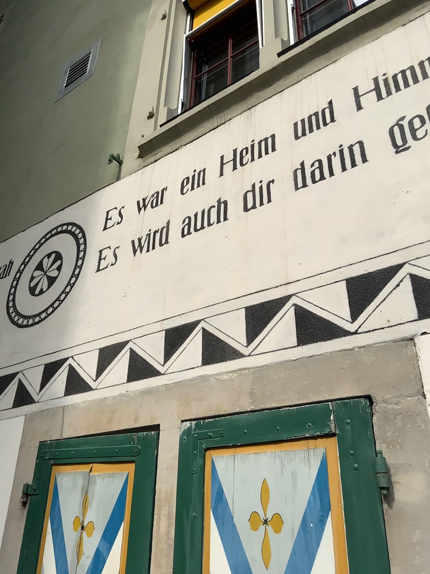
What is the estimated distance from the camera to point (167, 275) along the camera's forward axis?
217cm

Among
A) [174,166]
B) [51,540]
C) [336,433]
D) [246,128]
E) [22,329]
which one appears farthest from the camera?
[22,329]

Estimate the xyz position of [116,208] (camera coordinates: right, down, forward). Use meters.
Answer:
(-0.54, -0.40, 2.65)

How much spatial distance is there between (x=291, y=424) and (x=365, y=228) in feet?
2.32

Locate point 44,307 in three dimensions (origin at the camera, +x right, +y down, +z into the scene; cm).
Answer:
(-95, 15, 268)

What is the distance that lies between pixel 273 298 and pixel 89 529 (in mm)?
1124

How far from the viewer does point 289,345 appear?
5.46 ft

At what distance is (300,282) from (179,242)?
701 mm

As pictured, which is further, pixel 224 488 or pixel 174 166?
pixel 174 166

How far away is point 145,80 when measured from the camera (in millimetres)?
3064

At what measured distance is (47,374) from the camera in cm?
238

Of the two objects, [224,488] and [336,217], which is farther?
[336,217]

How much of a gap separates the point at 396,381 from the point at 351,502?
0.36m

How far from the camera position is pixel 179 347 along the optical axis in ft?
6.39

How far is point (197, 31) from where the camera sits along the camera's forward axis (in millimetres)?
3279

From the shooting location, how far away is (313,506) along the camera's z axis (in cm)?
139

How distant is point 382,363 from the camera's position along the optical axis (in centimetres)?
145

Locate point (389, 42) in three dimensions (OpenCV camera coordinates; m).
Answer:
(0.72, -0.97, 1.96)

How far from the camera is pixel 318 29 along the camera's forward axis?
2.51 meters

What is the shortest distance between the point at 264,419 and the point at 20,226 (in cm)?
255

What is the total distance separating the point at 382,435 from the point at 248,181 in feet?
3.93

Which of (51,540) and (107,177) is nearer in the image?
(51,540)

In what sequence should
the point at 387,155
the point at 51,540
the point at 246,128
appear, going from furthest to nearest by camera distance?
the point at 246,128, the point at 51,540, the point at 387,155
